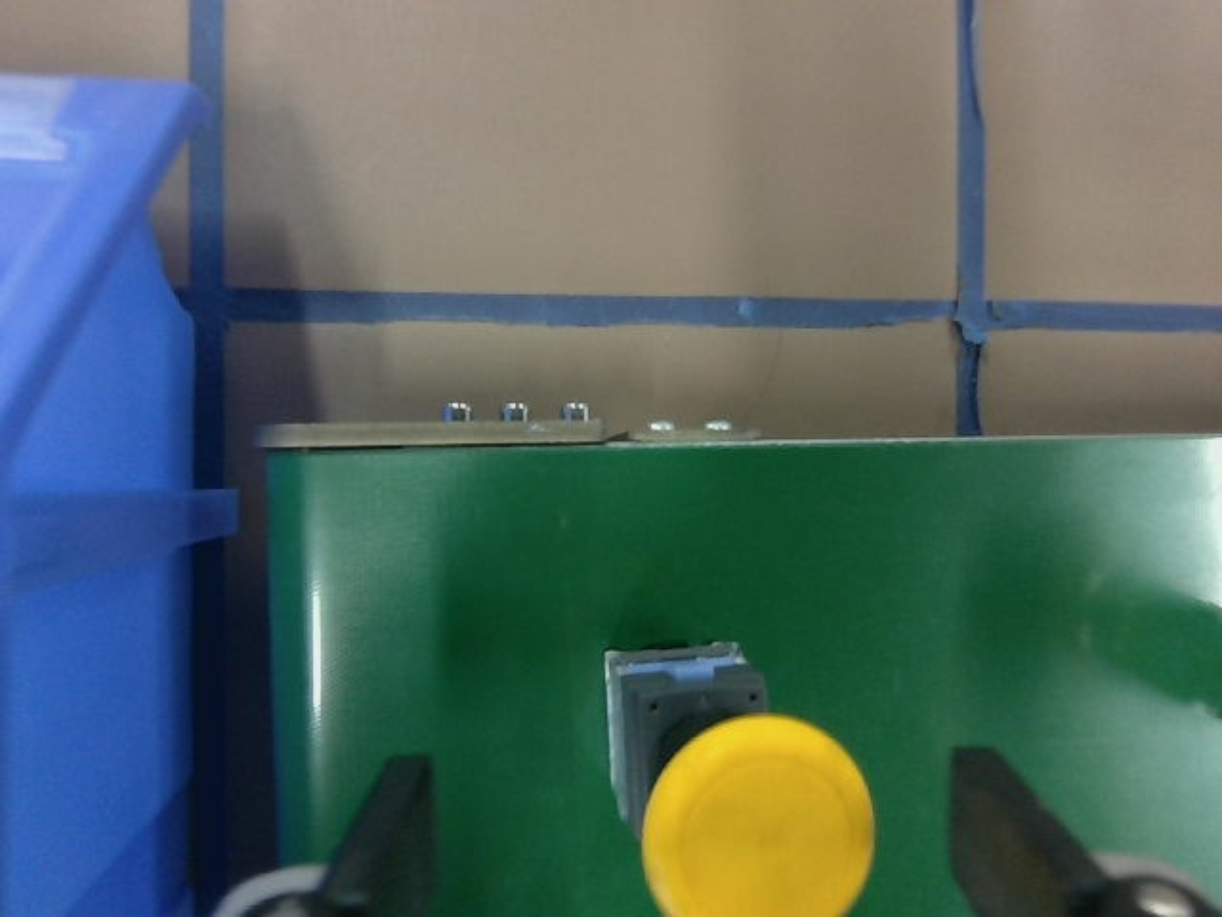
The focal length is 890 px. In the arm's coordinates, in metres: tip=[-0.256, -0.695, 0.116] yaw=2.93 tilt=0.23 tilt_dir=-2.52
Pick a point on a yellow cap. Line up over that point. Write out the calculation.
Yellow cap: at (757, 816)
Going straight down, the gripper lands at: (684, 779)
Offset right in the image ≈ 0.009 m
Offset up in the image ≈ -0.002 m
Image right, in the arm's axes = (cos(yaw), sin(yaw)) = (cos(2.93), sin(2.93)) = (-0.978, 0.210)
Image up, in the arm's axes = (-sin(yaw), cos(yaw)) = (-0.210, -0.978)
Move = offset right · image right + offset up · image up = 0.009 · (-0.978, 0.210) + (-0.002) · (-0.210, -0.978) = (-0.008, 0.004) m
Target = tip + move = (-0.256, -0.695) + (-0.008, 0.004) = (-0.264, -0.691) m
Length of the move = √((-0.008)² + 0.004²) = 0.009 m
Lined up before moving (within 0.02 m)? 0.009 < 0.02, so yes
